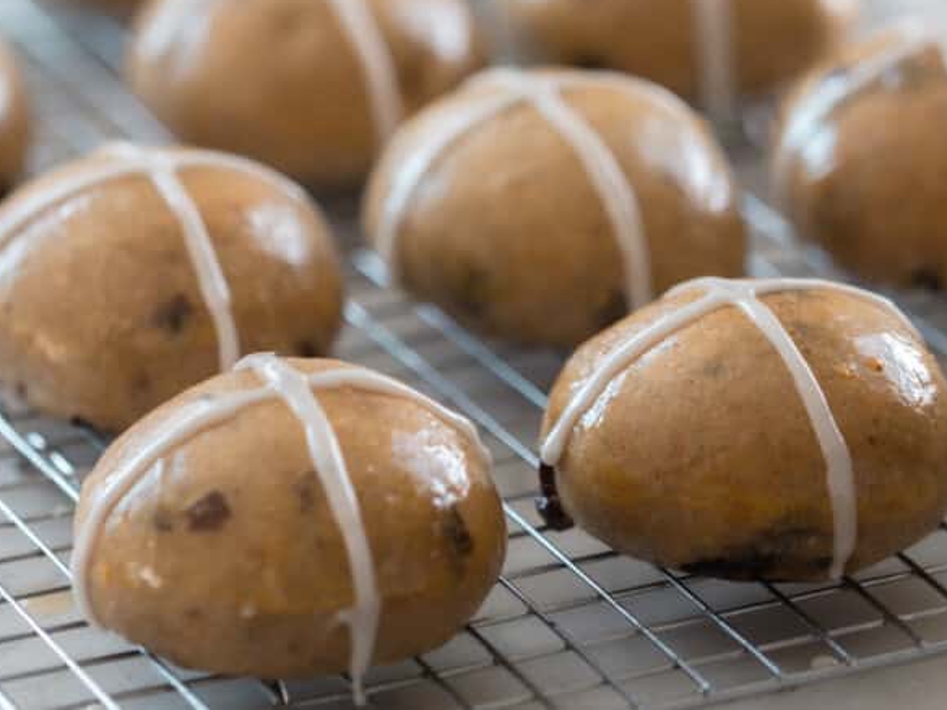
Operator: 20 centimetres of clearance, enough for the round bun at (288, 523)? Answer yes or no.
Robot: yes
